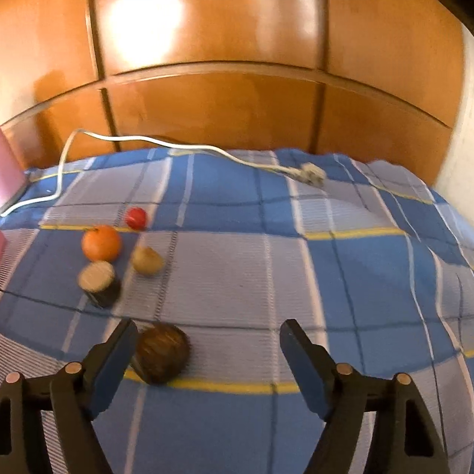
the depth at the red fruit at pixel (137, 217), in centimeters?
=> 23.5 cm
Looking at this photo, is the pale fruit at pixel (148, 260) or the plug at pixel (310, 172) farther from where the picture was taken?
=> the plug
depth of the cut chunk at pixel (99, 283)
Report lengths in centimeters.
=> 17.1 cm
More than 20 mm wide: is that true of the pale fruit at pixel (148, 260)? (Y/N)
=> Y
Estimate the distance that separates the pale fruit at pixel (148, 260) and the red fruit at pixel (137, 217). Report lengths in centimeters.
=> 6.6 cm
